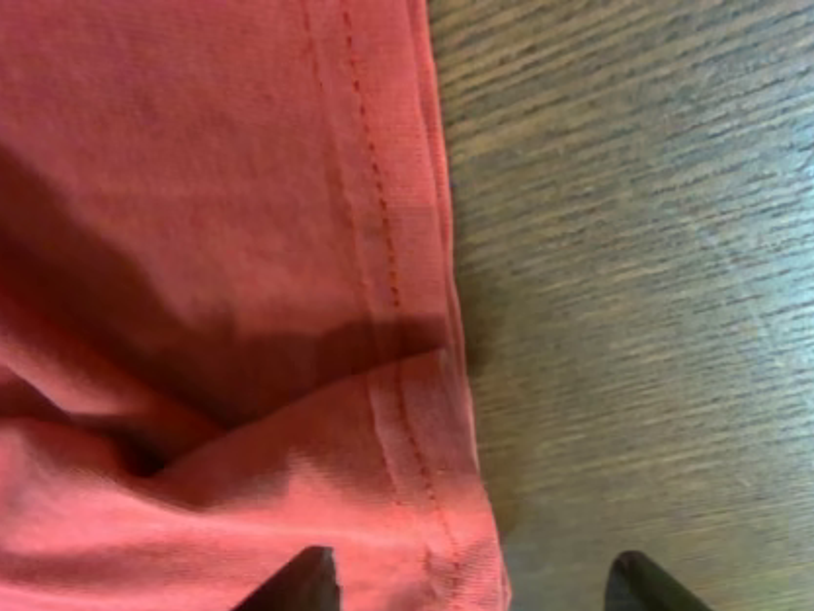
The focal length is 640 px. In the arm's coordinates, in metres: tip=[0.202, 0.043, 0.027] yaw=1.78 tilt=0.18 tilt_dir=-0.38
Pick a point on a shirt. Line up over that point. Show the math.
Shirt: at (145, 293)
Spot straight below the gripper: (490, 415)
Gap right in the image ≈ -0.066 m
Gap up in the image ≈ 0.024 m
Image right, in the arm's axes = (cos(yaw), sin(yaw)) = (cos(1.78), sin(1.78)) = (-0.208, 0.978)
Image up, in the arm's axes = (-sin(yaw), cos(yaw)) = (-0.978, -0.208)
Move = gap right × image right + gap up × image up = -0.066 × (-0.208, 0.978) + 0.024 × (-0.978, -0.208) = (-0.010, -0.070) m
Target = tip + move = (0.202, 0.043) + (-0.010, -0.070) = (0.192, -0.027) m
Length of the move = √((-0.010)² + (-0.070)²) = 0.071 m
Lined up before the move (within 0.02 m)? 0.071 ≥ 0.02, so no
